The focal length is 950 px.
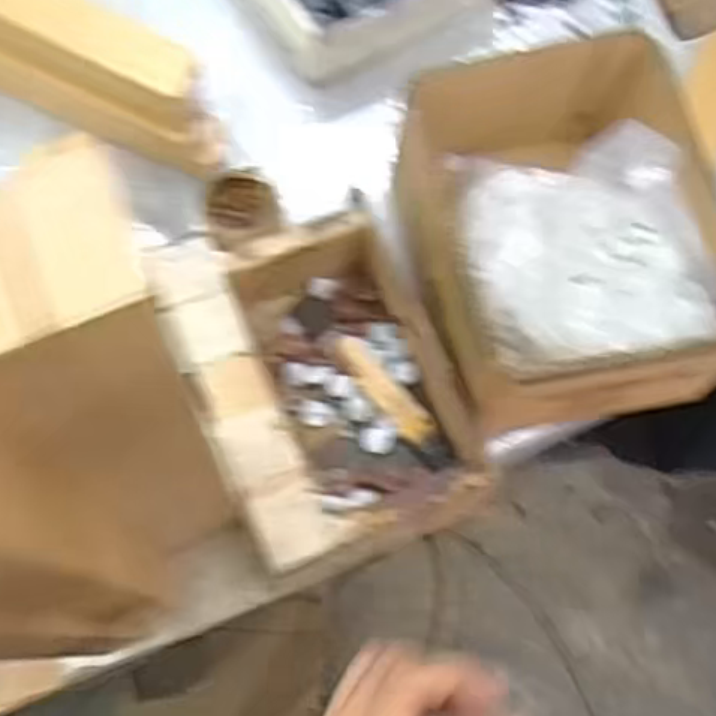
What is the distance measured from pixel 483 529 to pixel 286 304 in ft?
2.924

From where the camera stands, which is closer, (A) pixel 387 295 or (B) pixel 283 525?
(B) pixel 283 525

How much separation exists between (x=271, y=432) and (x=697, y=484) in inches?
43.94

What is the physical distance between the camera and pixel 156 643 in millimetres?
610

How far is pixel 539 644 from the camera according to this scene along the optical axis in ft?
4.630

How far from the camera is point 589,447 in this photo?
1.507 meters

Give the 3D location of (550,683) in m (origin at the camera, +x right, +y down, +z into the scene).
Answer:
(0.273, 0.461, 1.395)

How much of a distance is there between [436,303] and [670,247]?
18.1cm

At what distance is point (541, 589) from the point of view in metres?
1.482

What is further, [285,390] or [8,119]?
[8,119]

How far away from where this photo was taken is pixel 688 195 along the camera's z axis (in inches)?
24.98

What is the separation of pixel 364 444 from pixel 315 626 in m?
0.782

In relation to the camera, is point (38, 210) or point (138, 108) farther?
point (138, 108)

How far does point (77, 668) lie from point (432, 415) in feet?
0.941

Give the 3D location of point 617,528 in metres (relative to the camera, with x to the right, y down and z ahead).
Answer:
(0.401, 0.261, 1.505)

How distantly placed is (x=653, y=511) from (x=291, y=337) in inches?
39.26

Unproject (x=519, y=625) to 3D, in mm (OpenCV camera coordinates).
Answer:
(233, 386, 1417)

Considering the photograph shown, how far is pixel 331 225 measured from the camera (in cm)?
68.1

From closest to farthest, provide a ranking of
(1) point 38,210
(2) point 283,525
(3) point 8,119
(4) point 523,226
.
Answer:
(1) point 38,210 → (2) point 283,525 → (4) point 523,226 → (3) point 8,119

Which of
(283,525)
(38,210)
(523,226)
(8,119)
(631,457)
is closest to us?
(38,210)

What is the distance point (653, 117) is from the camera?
714mm

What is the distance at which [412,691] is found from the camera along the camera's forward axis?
405 mm

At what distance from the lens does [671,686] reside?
143.9 centimetres
